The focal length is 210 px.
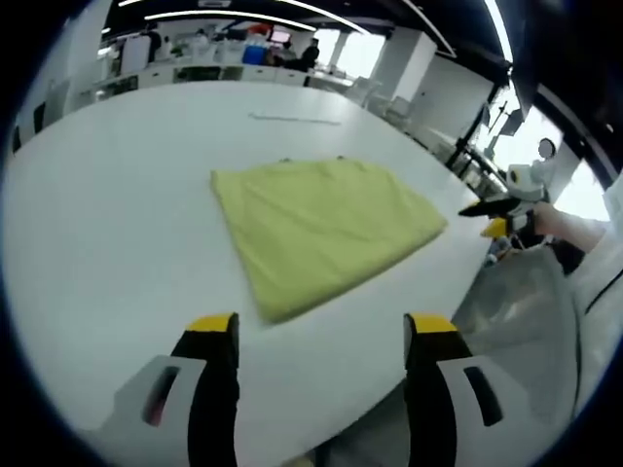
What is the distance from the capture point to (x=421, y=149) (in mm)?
801

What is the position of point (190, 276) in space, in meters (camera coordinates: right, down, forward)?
(-0.117, 0.043, 0.157)

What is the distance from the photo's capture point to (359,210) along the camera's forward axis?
290 millimetres

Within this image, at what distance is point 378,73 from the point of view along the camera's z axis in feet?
11.63

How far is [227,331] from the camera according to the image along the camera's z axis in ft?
0.28

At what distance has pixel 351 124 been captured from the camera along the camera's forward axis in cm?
66.4

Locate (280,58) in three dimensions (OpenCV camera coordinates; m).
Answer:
(-0.471, -2.051, 1.829)

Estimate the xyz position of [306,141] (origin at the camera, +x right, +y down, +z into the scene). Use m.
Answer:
(-0.030, -0.192, 0.425)

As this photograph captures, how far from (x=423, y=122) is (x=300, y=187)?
542.4cm

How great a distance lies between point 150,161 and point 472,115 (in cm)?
539.0

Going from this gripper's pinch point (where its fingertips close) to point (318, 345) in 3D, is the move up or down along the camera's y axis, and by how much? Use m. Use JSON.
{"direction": "down", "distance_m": 0.048}

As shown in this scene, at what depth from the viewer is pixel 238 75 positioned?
1.74 m

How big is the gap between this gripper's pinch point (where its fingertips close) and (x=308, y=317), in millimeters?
55

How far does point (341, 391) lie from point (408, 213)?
11.12 inches

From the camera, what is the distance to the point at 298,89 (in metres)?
0.92

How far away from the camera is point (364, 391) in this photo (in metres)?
0.13

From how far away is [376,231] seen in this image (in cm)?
26.8

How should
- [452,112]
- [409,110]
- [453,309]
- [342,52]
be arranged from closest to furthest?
1. [453,309]
2. [409,110]
3. [452,112]
4. [342,52]

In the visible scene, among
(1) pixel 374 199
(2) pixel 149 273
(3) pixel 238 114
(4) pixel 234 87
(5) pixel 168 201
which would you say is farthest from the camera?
(4) pixel 234 87

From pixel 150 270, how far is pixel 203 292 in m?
0.06

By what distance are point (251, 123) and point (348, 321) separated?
454 mm

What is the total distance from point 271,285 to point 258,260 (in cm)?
2.9

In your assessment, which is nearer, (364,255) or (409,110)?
(364,255)

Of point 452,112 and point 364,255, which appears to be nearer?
point 364,255

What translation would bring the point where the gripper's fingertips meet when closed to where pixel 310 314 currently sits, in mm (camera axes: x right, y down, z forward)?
(-6, 26, 49)

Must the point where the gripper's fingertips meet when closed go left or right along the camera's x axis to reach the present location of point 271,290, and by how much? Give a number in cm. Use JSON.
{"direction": "left", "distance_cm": 3.8}

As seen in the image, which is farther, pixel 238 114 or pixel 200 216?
pixel 238 114
